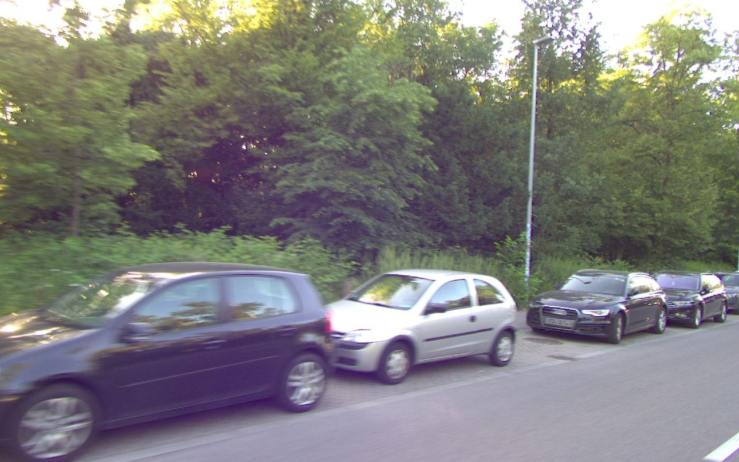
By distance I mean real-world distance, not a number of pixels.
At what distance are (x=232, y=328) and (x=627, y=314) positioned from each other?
10417mm

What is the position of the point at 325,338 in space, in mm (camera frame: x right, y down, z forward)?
(-483, 1113, 6079)

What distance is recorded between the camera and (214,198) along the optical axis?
23015mm

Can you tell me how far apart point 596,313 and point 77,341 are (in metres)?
10.8

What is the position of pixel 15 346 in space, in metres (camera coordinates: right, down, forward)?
(-2.72, 0.84, 4.02)

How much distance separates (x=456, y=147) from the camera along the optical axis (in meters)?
21.4

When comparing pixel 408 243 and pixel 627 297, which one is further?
pixel 408 243

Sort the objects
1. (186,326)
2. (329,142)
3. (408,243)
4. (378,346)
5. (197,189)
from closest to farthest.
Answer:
1. (186,326)
2. (378,346)
3. (329,142)
4. (408,243)
5. (197,189)

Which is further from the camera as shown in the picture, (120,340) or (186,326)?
(186,326)

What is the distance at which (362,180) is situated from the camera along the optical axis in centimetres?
1560

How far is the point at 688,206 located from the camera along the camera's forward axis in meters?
31.3

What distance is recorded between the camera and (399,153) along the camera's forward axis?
60.6 ft

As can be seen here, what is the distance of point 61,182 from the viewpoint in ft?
39.6

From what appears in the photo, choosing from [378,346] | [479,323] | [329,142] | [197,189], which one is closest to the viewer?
[378,346]

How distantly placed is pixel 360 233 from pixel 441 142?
19.9 feet

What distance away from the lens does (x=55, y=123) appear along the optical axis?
10112 millimetres

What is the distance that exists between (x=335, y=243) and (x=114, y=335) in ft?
39.9

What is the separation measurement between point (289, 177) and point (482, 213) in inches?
278

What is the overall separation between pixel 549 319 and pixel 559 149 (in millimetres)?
16142

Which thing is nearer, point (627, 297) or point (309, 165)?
point (627, 297)

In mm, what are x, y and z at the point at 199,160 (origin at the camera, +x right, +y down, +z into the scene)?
(-6652, -2678, 21678)

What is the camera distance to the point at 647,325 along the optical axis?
13868 millimetres

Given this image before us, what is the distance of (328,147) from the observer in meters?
15.8
